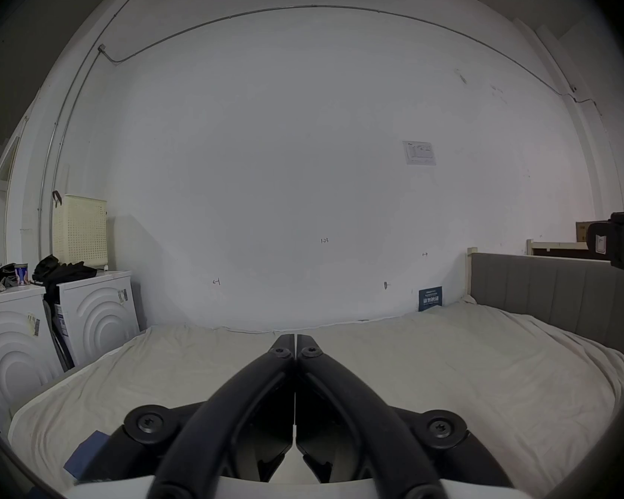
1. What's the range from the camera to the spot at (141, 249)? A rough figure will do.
44 in
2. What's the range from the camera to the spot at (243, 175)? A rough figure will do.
45 in
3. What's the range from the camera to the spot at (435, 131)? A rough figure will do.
46 in
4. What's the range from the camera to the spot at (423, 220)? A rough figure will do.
46 in
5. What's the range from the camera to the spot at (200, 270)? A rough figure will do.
45 in
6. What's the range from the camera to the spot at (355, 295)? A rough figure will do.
46 in
